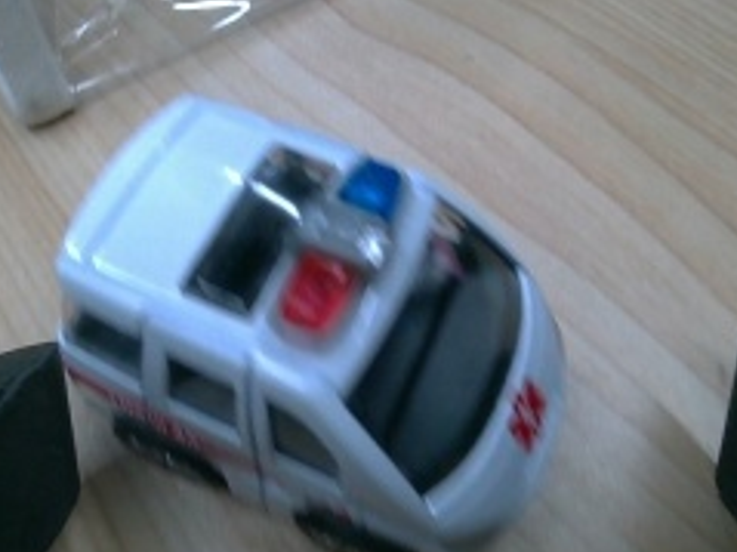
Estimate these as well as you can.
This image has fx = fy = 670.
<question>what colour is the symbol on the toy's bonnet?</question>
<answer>it's red</answer>
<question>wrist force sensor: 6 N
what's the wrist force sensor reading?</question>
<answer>the wrist force sensor reads 6 N.</answer>
<question>Taking depth into account, what's the distance between the spot at (x=41, y=232) and the toy police van located at (x=303, y=331)?</question>
<answer>6.3 cm</answer>
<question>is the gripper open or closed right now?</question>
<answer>it's open, with its two dark fingers spread wide apart.</answer>
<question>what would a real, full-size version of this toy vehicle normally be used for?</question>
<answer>it'd be used to get sick or injured people to hospital.</answer>
<question>What distance separates the toy police van located at (x=303, y=331) from the camera?</question>
<answer>7.7 cm</answer>
<question>Please tell me the depth of the spot at (x=405, y=399) as seen from the camera.</question>
<answer>7.8 cm</answer>
